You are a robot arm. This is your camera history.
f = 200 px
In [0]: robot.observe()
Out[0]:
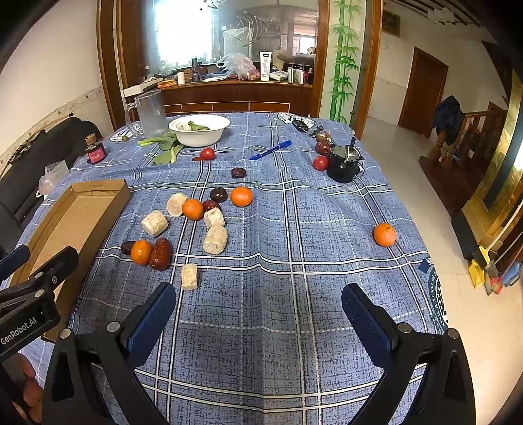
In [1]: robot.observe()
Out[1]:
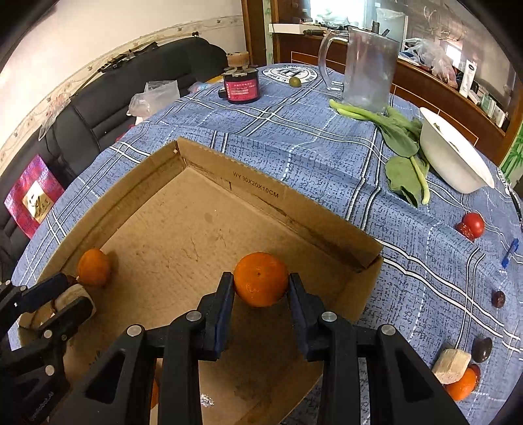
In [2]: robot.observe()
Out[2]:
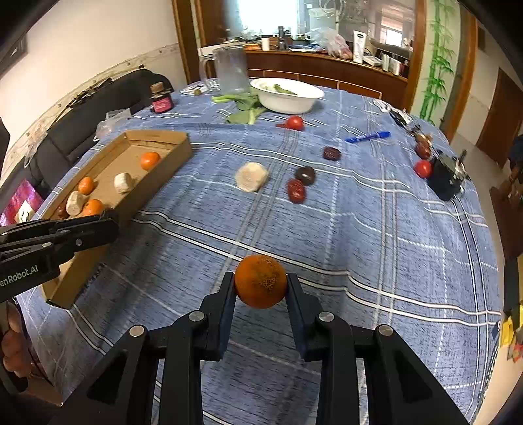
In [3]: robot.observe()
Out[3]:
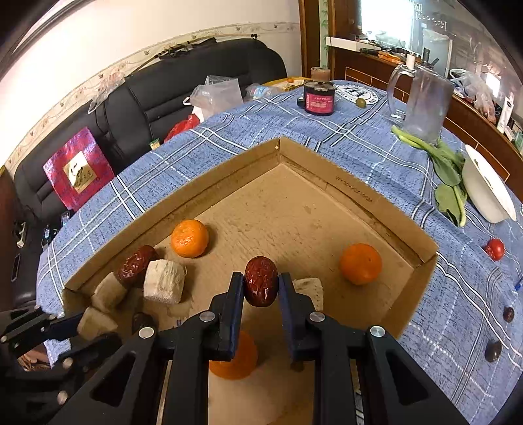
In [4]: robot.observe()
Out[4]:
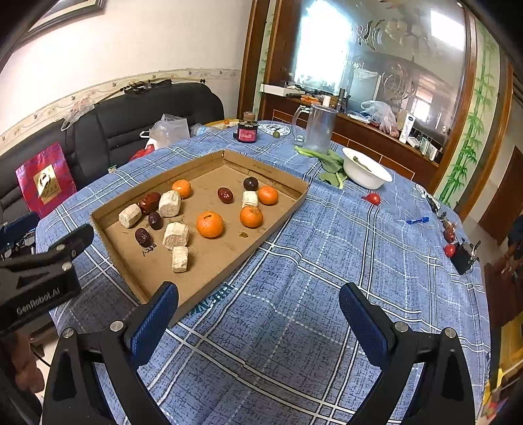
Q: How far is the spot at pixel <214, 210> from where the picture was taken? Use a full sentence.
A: From the viewpoint of this photo, the spot at pixel <214, 210> is 30.8 cm away.
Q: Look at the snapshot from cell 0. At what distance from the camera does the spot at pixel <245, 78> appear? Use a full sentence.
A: The spot at pixel <245, 78> is at a depth of 79.9 cm.
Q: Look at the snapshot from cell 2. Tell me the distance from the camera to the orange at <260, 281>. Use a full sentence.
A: The z-distance from the camera to the orange at <260, 281> is 10.5 cm.
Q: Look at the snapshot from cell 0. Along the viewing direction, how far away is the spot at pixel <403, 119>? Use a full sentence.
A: The estimated depth of the spot at pixel <403, 119> from the camera is 302.5 cm.
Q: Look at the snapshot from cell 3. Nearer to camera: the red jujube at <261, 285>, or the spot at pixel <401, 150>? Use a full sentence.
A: Comparing the red jujube at <261, 285> with the spot at pixel <401, 150>, the nearer to the camera is the red jujube at <261, 285>.
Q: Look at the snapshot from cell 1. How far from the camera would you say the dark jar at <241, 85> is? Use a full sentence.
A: The dark jar at <241, 85> lies at roughly 25.8 cm from the camera.
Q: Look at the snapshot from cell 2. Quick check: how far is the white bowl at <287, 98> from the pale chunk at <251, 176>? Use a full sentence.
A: The distance from the white bowl at <287, 98> to the pale chunk at <251, 176> is 21.2 cm.
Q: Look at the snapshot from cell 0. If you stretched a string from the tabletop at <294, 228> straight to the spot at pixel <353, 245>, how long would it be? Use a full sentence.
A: The Euclidean distance from the tabletop at <294, 228> to the spot at pixel <353, 245> measures 8.8 cm.
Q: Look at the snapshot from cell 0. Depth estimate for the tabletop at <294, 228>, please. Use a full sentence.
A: Measured from the camera, the tabletop at <294, 228> is 28.2 cm away.
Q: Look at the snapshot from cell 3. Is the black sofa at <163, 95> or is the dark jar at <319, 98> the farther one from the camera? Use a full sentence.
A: Of the black sofa at <163, 95> and the dark jar at <319, 98>, the one farther from the camera is the black sofa.
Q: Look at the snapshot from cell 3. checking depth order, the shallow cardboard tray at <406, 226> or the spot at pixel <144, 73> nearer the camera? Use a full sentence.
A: For the shallow cardboard tray at <406, 226> versus the spot at pixel <144, 73>, closer to the camera is the shallow cardboard tray at <406, 226>.
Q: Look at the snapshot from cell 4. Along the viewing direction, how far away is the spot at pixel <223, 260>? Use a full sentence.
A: Seen from the camera, the spot at pixel <223, 260> lies at a depth of 24.2 cm.
